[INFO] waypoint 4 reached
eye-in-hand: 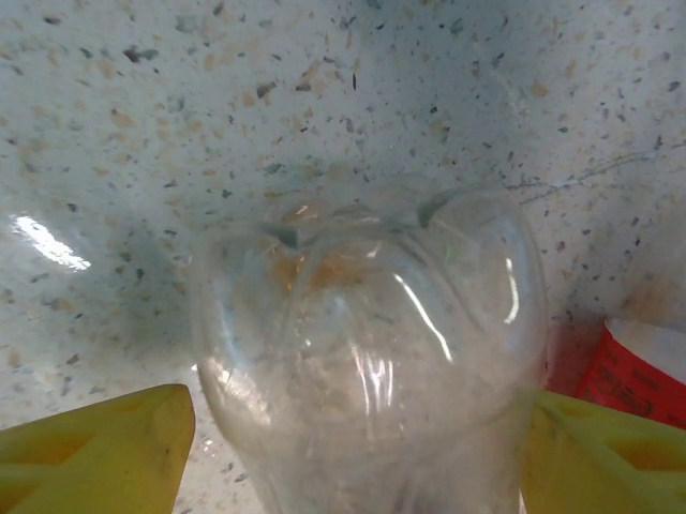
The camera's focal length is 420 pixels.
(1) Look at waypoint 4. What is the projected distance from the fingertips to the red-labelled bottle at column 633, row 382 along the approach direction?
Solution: Approximately 0.7in.
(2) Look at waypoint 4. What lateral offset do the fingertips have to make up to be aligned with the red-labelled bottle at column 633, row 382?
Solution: That's 3.0in right.
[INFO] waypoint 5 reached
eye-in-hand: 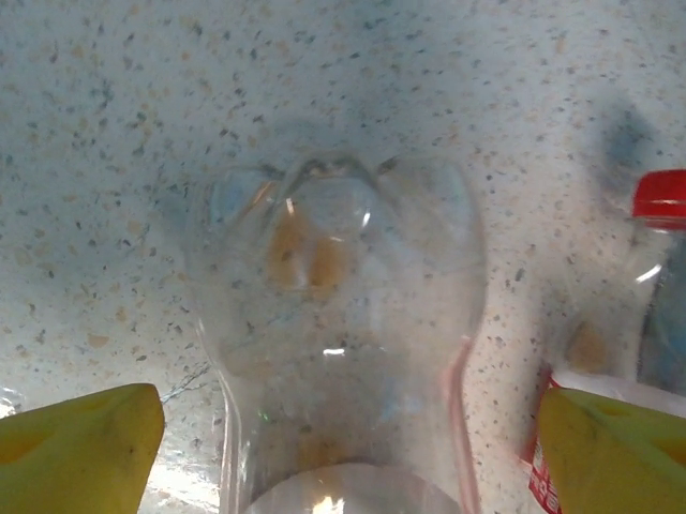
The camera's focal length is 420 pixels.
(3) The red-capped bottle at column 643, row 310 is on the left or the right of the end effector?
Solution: That's right.
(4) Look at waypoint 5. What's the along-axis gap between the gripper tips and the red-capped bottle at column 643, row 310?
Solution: The red-capped bottle at column 643, row 310 is 3.7in ahead.
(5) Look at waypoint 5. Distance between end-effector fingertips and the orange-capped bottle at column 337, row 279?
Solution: Close to 2.1in.
